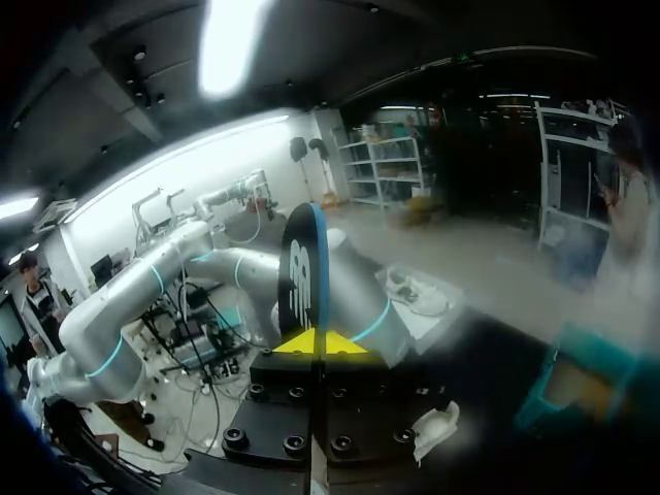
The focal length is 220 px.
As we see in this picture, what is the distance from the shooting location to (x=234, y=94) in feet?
11.039

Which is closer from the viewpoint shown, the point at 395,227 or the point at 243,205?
the point at 395,227

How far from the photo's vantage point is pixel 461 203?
357.4 cm

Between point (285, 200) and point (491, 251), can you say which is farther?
point (285, 200)

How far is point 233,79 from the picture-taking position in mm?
2789

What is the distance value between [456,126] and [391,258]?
292.9cm

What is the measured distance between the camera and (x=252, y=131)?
386.8cm

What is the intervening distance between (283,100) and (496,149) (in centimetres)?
445.8

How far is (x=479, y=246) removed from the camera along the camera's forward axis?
227.2 centimetres

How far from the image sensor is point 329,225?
434.4 cm

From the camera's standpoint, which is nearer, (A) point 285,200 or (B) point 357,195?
(A) point 285,200

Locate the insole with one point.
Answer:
[304,270]

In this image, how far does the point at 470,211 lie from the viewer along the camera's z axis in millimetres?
3197

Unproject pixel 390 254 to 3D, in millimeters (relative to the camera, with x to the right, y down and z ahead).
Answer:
(883, 57, 2779)

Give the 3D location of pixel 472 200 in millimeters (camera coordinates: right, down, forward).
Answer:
(2938, -967, 3465)

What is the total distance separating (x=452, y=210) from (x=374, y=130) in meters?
2.083

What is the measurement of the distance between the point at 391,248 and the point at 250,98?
4.096 meters

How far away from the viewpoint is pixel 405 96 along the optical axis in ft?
10.815
